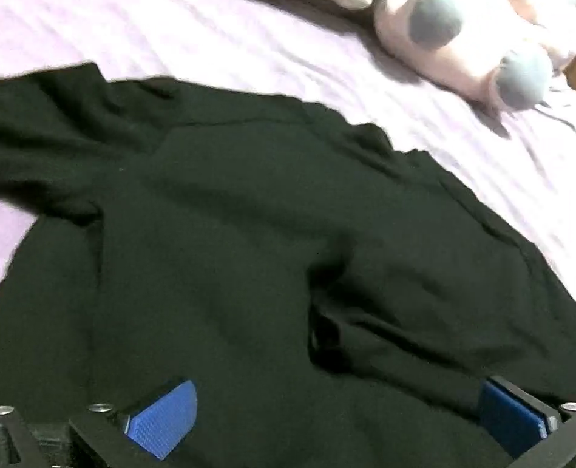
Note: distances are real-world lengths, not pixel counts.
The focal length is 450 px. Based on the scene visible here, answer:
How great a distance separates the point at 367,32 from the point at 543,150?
0.377 metres

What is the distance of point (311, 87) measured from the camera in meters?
0.490

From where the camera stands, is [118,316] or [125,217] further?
[125,217]

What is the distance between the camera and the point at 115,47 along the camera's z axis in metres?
0.399

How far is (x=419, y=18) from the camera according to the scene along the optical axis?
55.9 cm

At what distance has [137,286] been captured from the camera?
0.230 meters

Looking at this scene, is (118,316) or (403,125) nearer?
(118,316)

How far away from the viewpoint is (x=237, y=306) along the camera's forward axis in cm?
24.9

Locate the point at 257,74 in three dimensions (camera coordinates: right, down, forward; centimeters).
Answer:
(-3.5, -17.0, 46.5)

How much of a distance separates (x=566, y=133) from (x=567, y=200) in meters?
0.451

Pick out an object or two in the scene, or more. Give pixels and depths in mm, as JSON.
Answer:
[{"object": "black garment", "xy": [244, 246], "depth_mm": 282}, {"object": "lilac bedsheet", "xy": [1, 22], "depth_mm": 360}]

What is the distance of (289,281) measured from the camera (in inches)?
10.93

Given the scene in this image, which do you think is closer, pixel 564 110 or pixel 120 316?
pixel 120 316

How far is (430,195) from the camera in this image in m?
0.422

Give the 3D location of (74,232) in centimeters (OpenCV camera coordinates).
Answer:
(-12.1, -0.3, 23.7)

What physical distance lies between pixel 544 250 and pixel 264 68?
1.233ft

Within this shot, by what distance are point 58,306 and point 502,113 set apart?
772mm

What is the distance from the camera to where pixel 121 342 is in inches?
8.15
